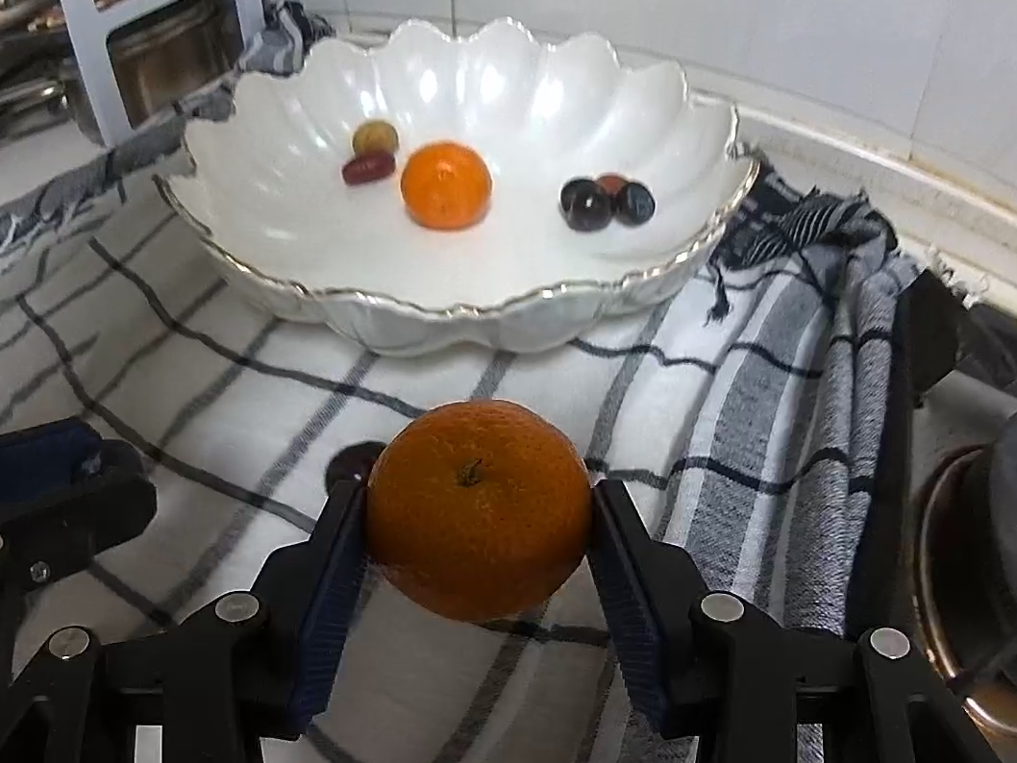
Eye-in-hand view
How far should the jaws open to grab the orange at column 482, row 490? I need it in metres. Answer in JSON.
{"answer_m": 0.04}

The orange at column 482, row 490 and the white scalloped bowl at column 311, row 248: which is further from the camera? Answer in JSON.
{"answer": "white scalloped bowl"}

